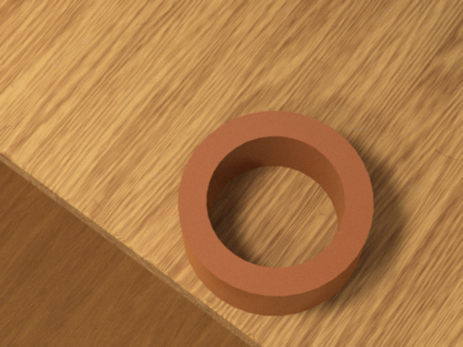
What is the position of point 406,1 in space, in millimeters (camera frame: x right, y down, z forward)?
(110, -109, 708)

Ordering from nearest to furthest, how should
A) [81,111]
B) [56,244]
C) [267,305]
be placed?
[267,305] → [81,111] → [56,244]

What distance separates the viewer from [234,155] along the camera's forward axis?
63.3 centimetres

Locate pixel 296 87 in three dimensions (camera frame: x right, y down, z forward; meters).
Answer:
(0.040, -0.053, 0.688)

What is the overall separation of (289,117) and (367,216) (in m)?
0.071

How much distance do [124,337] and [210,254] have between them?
988 millimetres

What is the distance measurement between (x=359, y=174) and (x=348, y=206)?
0.020 meters

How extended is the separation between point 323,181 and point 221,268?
0.093 m

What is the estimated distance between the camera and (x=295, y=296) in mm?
599

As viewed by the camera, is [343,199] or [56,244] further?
[56,244]

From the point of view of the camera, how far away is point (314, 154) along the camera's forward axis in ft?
2.073

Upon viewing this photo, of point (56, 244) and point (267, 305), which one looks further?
point (56, 244)

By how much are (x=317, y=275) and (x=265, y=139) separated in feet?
0.277

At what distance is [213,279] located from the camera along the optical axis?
0.610m

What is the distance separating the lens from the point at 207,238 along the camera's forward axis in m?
0.606

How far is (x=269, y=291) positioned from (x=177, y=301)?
3.268 ft

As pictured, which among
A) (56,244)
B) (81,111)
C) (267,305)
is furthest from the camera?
(56,244)

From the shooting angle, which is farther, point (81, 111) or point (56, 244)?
point (56, 244)

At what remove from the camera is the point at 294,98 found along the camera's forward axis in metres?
0.686

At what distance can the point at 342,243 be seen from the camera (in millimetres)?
604

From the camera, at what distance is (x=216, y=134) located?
0.626 metres

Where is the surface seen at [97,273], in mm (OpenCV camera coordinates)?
(-191, 143, 1595)

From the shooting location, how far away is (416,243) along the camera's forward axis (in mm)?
654
